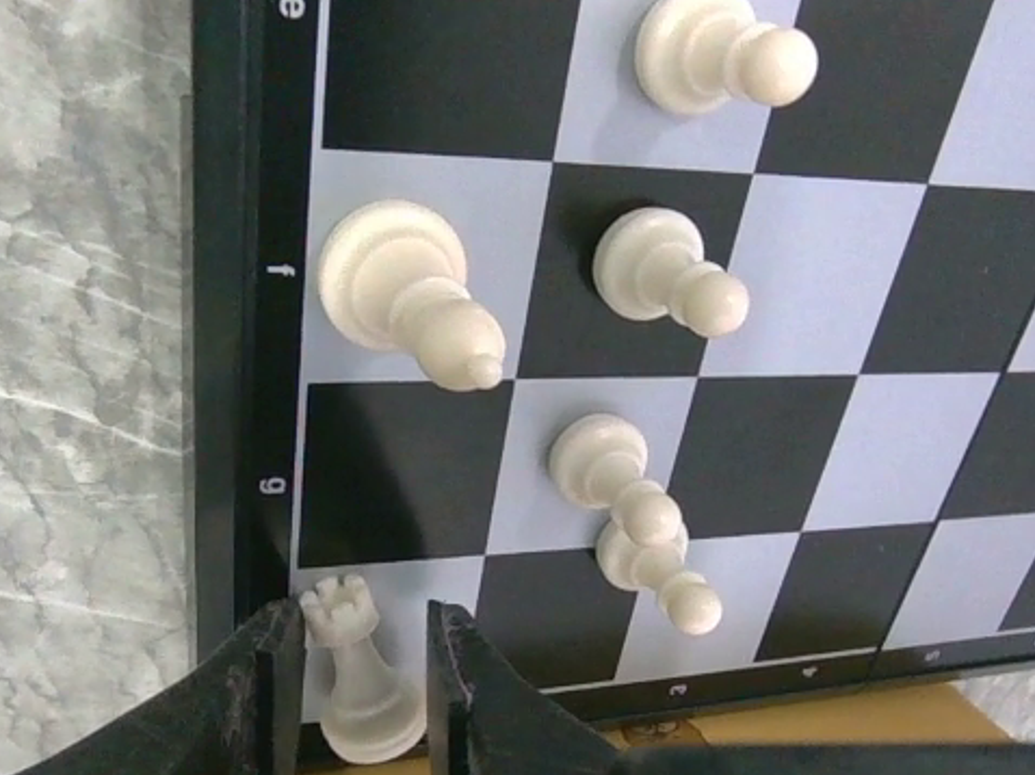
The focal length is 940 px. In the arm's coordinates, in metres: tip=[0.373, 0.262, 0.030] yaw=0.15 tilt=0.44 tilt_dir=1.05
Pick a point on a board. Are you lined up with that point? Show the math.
Board: pixel (1003, 221)
Spot straight below the gripper: (359, 612)
Offset right in the image ≈ 0.109 m
Offset up in the image ≈ 0.054 m
Image right, in the arm's axes = (cos(yaw), sin(yaw)) = (cos(0.15), sin(0.15)) = (0.989, 0.149)
Image up, in the arm's axes = (-sin(yaw), cos(yaw)) = (-0.149, 0.989)
Move = offset right × image right + offset up × image up = 0.109 × (0.989, 0.149) + 0.054 × (-0.149, 0.989) = (0.100, 0.070) m
New position = tip + move = (0.373, 0.262) + (0.100, 0.070) = (0.473, 0.332) m
Length of the move = √(0.100² + 0.070²) = 0.122 m
Lined up (within 0.02 m)? 0.122 ≥ 0.02, so no
